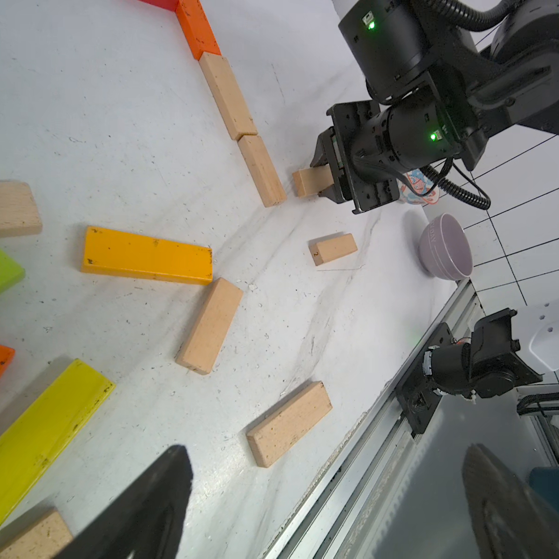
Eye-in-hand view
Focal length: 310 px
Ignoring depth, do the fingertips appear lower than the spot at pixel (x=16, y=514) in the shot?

No.

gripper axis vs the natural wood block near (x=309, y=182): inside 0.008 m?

No.

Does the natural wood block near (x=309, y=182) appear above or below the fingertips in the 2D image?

In the 2D image, the natural wood block near (x=309, y=182) is above the fingertips.

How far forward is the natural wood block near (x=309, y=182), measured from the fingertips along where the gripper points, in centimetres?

It's 33.3 cm.

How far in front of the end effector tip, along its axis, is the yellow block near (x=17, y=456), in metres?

Still 0.048 m.

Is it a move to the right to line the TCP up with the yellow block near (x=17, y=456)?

No.

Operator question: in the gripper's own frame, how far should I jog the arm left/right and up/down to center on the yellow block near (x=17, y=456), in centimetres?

You'd move 16.2 cm left and 6.6 cm down.

